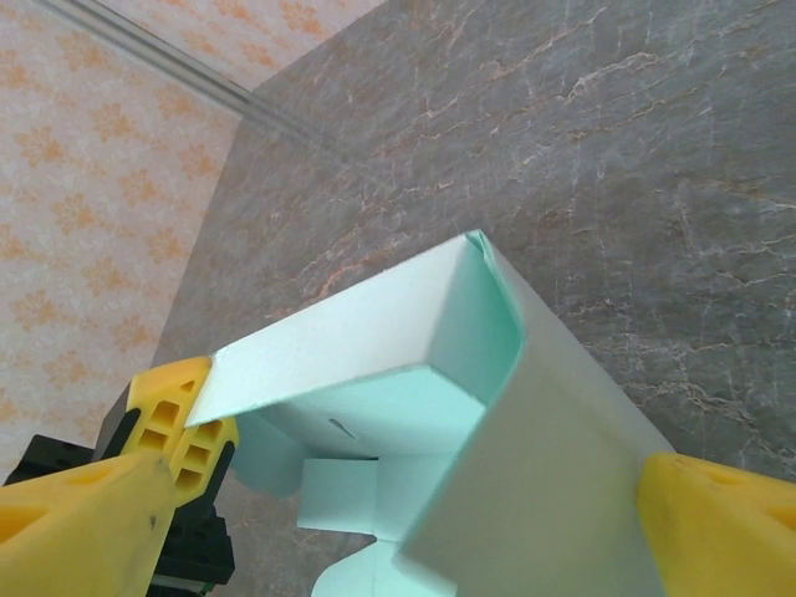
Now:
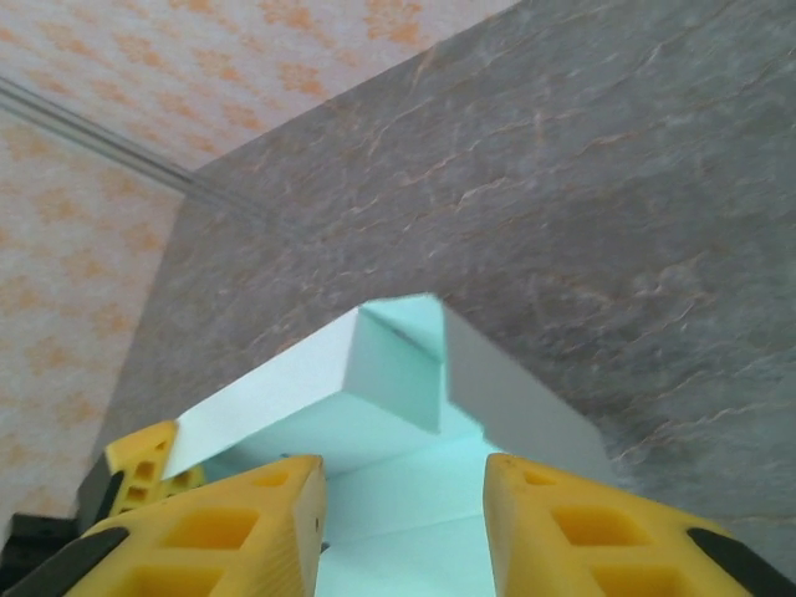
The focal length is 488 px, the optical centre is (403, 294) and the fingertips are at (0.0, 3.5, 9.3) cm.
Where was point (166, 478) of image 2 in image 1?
[189, 425]
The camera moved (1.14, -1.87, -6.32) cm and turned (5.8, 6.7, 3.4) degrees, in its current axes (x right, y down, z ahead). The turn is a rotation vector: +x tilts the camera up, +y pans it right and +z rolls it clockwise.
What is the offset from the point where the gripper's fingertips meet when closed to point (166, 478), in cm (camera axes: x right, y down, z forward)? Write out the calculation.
In image 1: (189, 425)
Lens distortion: small
Corrected for the turn = (189, 425) rotated by (-5.8, -6.7, -3.4) degrees = (118, 505)
Parallax in x = 118 - 166 = -48 px
Pixels from centre = 118 - 403 = -285 px
Depth = (focal length · move right - pixels from centre · move ahead) / parallax = (488 · 1.14 - (-285) · (-6.32)) / (-48) = (556.32 - 1801.2) / (-48) = -1244.88 / (-48) = 25.9 cm
Right of the camera ≈ -12.7 cm
Down from the camera ≈ 9.8 cm
Offset = (right, down, depth) - fingertips = (-12.7, 9.8, 25.9) - (0.0, 3.5, 9.3) = (-12.7, 6.3, 16.6) cm
Would the fingertips close on that exact spot? no
